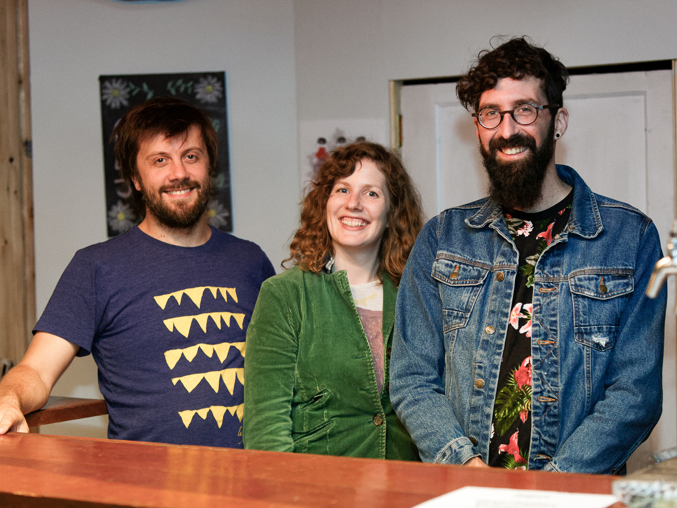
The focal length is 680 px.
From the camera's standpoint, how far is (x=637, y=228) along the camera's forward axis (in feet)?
5.55

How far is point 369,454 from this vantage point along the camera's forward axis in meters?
1.87

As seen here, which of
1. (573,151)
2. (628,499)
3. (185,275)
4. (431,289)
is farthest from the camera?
(573,151)

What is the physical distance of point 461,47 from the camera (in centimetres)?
294

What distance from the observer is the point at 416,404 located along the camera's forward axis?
1.69 meters

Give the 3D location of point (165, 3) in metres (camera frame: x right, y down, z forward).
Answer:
(-0.82, -1.18, 3.23)

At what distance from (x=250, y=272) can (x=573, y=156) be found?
1.47 m

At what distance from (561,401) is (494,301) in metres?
0.29

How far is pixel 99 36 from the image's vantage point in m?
3.27

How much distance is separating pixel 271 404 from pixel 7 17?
2.63 meters

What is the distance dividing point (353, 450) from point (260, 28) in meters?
2.09

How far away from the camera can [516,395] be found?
1.66 m

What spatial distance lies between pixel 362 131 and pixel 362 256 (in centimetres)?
114

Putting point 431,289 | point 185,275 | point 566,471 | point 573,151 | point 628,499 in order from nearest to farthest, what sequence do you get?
point 628,499, point 566,471, point 431,289, point 185,275, point 573,151

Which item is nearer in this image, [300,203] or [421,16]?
[300,203]

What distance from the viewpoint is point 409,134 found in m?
3.08

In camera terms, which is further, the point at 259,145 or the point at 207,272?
the point at 259,145

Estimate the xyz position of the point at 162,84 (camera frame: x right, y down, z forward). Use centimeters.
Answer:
(-83, -80, 321)

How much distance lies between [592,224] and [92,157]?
2460 millimetres

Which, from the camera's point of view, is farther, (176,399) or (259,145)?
(259,145)

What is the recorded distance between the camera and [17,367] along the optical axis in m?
2.05

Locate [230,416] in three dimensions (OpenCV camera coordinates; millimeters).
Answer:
(-335, 503, 2115)

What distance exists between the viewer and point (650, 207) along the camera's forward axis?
9.16 feet
